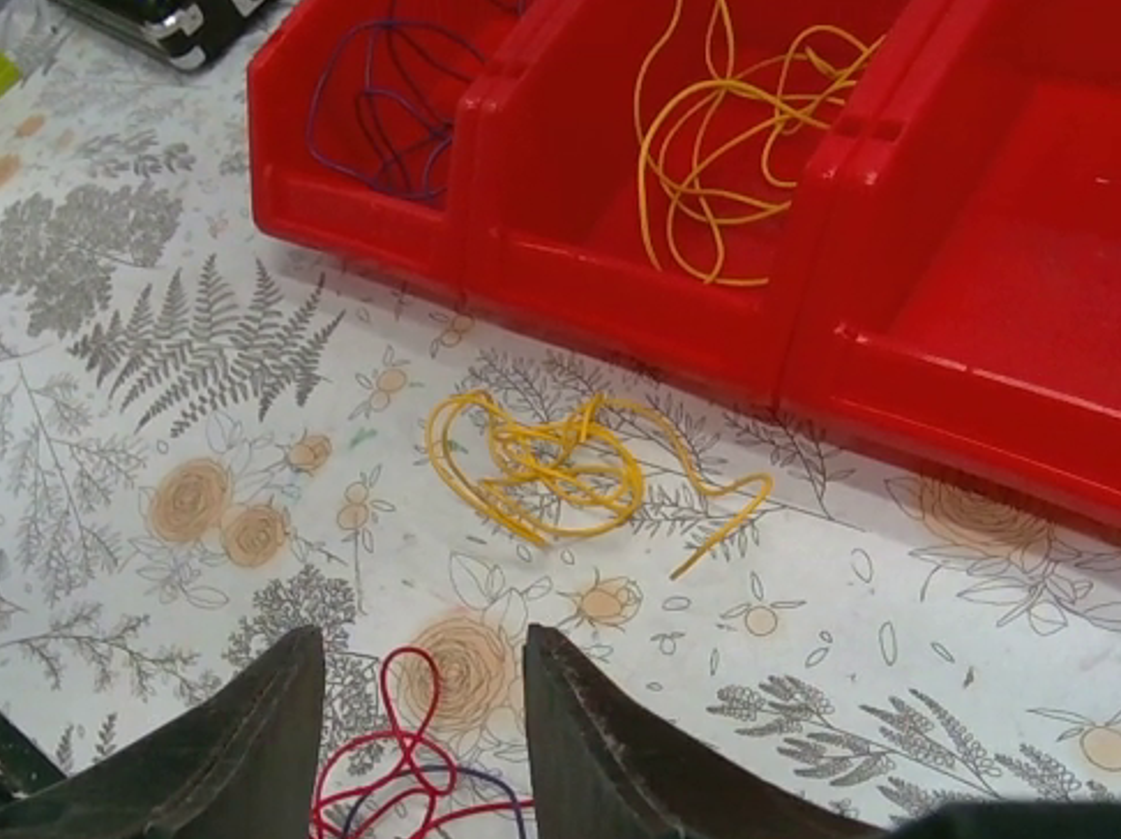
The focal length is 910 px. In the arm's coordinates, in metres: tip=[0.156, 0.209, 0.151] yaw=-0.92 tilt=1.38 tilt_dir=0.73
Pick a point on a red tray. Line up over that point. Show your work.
Red tray: pixel (986, 337)
Going straight down, the gripper lands at: (606, 812)
Offset right in the picture ~ 0.133 m
Offset up in the picture ~ 0.133 m
Picture right, in the arm's axes = (cos(yaw), sin(yaw)) = (cos(-0.92), sin(-0.92)) = (0.606, -0.796)
Picture up, in the arm's axes = (-sin(yaw), cos(yaw)) = (0.796, 0.606)
Move = offset right * picture right + offset up * picture up = 0.133 * (0.606, -0.796) + 0.133 * (0.796, 0.606) = (0.186, -0.025) m
Goal = tip + move = (0.156, 0.209) + (0.186, -0.025) = (0.342, 0.184) m
Length of the move = sqrt(0.186**2 + (-0.025)**2) = 0.188 m
Lined up to begin with (within 0.02 m)? 0.188 >= 0.02, so no
